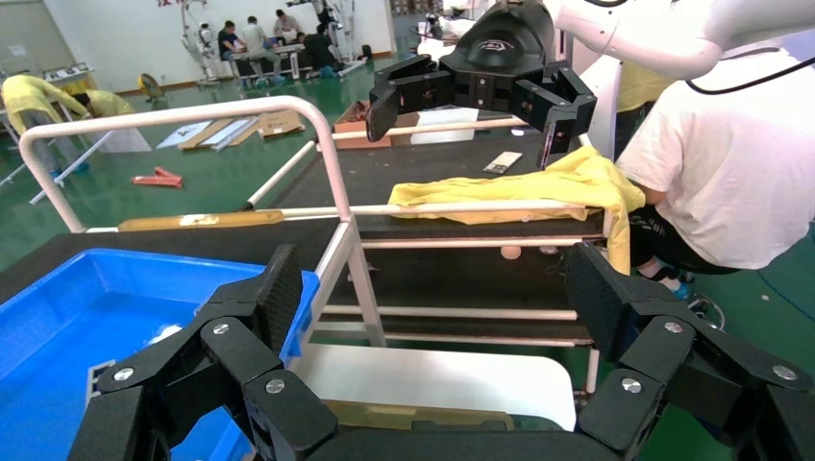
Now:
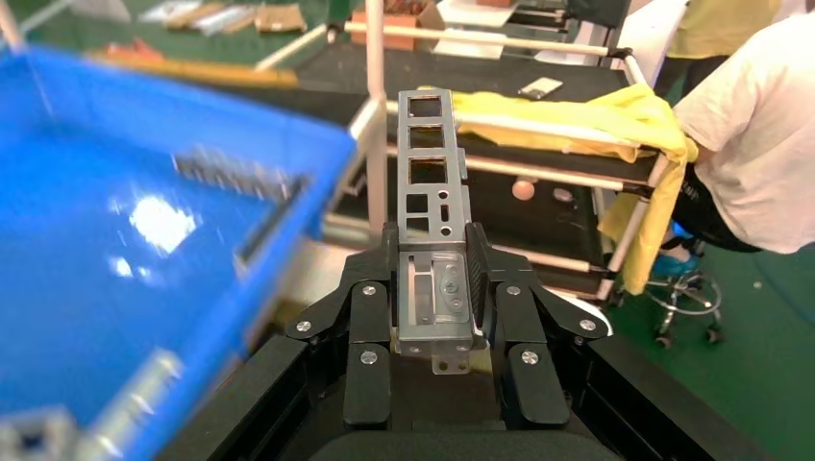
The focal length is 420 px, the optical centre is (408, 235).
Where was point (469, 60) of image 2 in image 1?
[442, 145]
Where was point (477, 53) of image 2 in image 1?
[449, 138]
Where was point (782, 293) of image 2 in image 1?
[793, 300]
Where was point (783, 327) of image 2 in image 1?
[799, 335]
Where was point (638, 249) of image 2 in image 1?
hidden
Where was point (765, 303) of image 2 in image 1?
[776, 313]
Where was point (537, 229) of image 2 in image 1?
[531, 283]
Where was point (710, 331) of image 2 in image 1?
hidden
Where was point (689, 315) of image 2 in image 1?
hidden
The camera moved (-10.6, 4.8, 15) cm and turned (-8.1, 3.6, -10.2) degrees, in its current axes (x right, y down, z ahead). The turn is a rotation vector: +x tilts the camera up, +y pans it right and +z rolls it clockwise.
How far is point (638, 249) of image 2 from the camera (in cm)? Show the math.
Same point in image 1: hidden, so can't triangulate
Depth ≈ 107.0 cm
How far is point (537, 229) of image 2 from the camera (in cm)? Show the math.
Same point in image 1: (531, 283)
Lens distortion: small
Corrected for the turn = (531, 283) rotated by (8.1, -3.6, 10.2) degrees = (497, 242)
Shift in x = 497 - 537 = -40 px
Pixels from centre = 497 - 408 = 89 px
Depth = (focal length * move right - pixels from centre * move ahead) / shift = (420 * (-10.6) - 89 * 15) / (-40) = (-4452 - 1335) / (-40) = -5787 / (-40) = 144.7 cm
